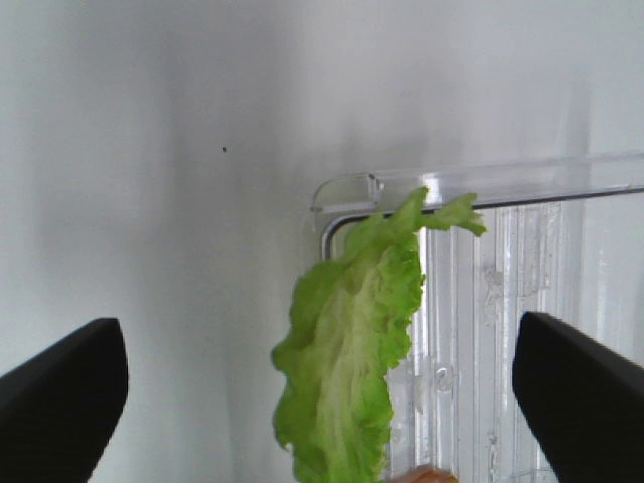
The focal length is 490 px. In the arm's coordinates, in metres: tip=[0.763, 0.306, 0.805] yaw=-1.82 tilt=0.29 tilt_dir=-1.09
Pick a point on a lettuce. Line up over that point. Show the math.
Lettuce: at (354, 304)
Where the gripper would land: (319, 349)
Gap right in the picture ≈ 0.018 m
Gap up in the picture ≈ 0.001 m
Picture right, in the arm's axes = (cos(yaw), sin(yaw)) = (cos(-1.82), sin(-1.82)) = (-0.247, -0.969)
Picture up, in the arm's axes = (-sin(yaw), cos(yaw)) = (0.969, -0.247)
Move = gap right × picture right + gap up × picture up = 0.018 × (-0.247, -0.969) + 0.001 × (0.969, -0.247) = (-0.003, -0.018) m
Goal = tip + move = (0.763, 0.306) + (-0.003, -0.018) = (0.760, 0.288) m
Length of the move = √((-0.003)² + (-0.018)²) = 0.018 m
Already lined up (within 0.02 m)? 0.018 < 0.02, so yes
